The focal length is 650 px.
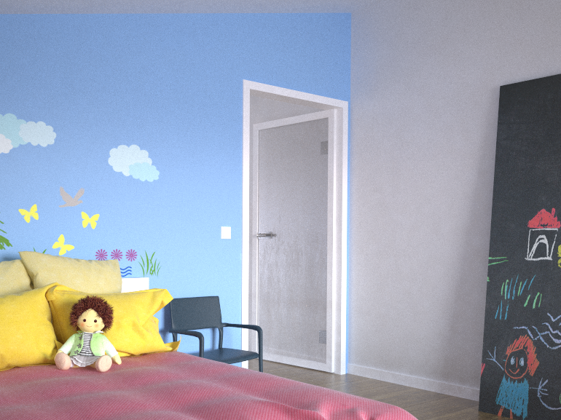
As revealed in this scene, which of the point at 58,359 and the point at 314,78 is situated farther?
the point at 314,78

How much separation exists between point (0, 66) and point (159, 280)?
4.90 ft

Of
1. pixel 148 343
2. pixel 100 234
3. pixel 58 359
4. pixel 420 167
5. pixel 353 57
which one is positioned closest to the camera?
pixel 58 359

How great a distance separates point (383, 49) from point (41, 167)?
269 cm

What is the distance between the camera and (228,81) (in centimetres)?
436

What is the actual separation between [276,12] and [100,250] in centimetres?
214

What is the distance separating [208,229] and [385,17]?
2117 millimetres

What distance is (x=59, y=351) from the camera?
2.76 meters

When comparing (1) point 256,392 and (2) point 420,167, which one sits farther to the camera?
(2) point 420,167

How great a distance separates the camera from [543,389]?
364cm

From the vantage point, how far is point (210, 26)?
4279mm

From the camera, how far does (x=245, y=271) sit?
438 cm

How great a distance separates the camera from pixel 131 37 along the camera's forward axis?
390cm

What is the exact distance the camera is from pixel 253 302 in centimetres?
566

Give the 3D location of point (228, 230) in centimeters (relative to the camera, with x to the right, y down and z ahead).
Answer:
(-35, 14, 430)

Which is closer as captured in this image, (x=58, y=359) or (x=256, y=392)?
(x=256, y=392)

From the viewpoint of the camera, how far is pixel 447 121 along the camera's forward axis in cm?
447

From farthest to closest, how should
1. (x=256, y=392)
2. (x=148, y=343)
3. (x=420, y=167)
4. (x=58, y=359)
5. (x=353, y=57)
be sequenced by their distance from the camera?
(x=353, y=57) > (x=420, y=167) > (x=148, y=343) > (x=58, y=359) > (x=256, y=392)

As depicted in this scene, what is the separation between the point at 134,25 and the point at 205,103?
650 millimetres

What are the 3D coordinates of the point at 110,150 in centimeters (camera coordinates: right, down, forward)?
(-99, -35, 377)

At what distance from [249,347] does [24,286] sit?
3.17 m

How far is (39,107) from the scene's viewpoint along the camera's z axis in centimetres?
350

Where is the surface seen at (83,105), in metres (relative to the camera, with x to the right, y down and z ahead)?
(-1.12, -0.59, 3.67)
